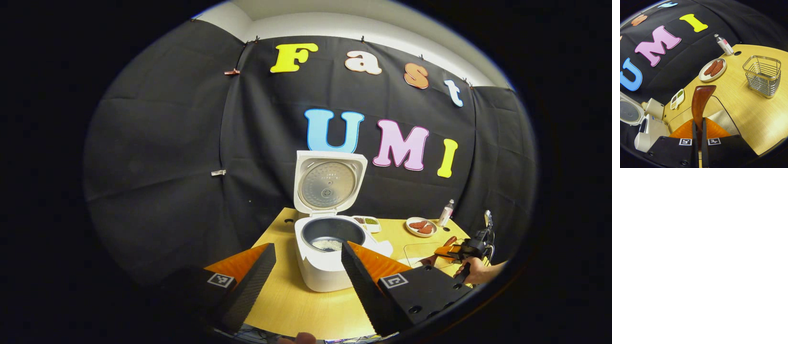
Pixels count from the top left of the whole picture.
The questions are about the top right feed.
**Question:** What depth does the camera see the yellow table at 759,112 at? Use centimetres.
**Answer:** ~15.0 cm

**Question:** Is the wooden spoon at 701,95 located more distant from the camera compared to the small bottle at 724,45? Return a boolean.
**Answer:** false

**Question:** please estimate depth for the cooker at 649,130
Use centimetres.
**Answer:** ~18.8 cm

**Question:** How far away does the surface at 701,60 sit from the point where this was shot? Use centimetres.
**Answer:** ~64.4 cm

